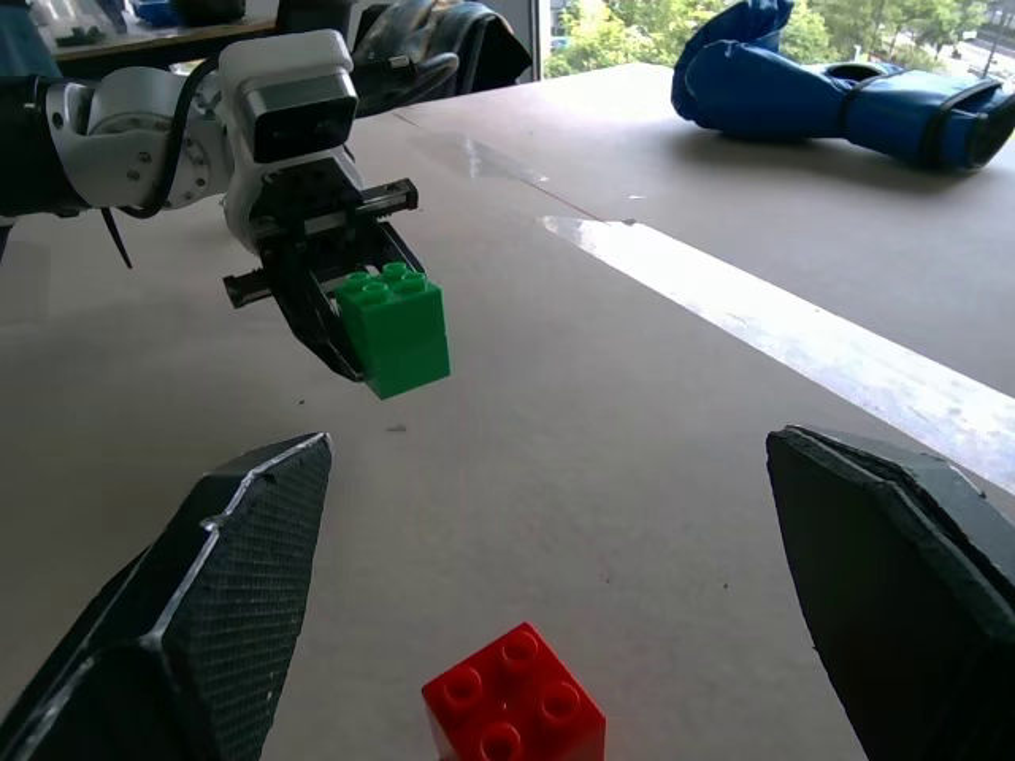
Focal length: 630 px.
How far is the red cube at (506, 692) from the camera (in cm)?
14.4
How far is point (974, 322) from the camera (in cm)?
30.6
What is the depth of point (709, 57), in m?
0.541
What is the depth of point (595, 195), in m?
0.480
